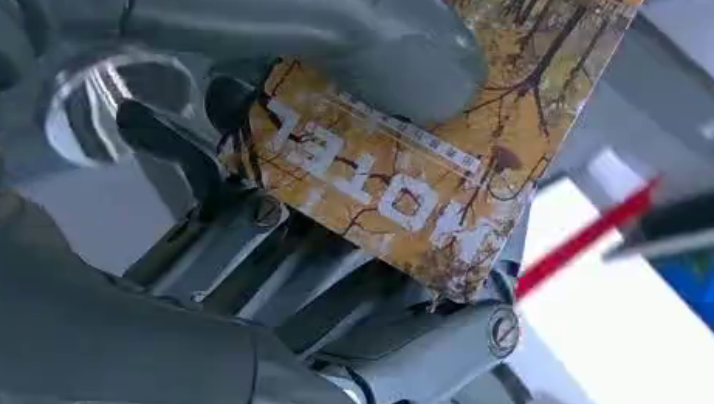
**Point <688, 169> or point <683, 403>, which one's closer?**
Pretty sure it's point <688, 169>.

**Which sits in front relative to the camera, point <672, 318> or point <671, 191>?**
Point <671, 191>.

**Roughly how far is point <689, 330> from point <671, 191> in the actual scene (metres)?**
It's about 2.37 meters.

